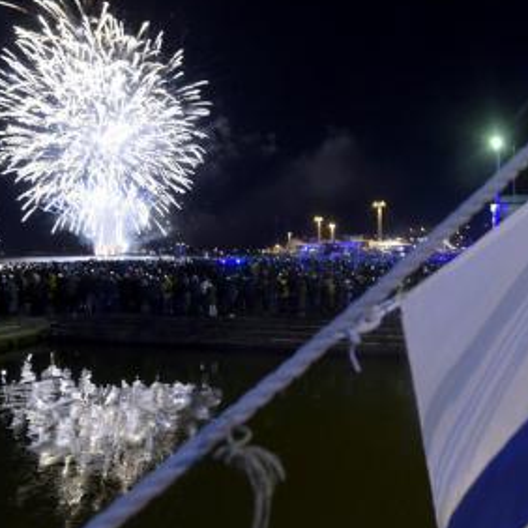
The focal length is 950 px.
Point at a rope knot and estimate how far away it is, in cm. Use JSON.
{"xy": [369, 326], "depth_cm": 97.5}
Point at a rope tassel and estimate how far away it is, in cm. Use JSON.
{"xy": [259, 480], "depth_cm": 92.2}
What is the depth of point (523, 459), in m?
0.932
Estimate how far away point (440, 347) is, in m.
1.015
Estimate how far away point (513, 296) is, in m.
0.989
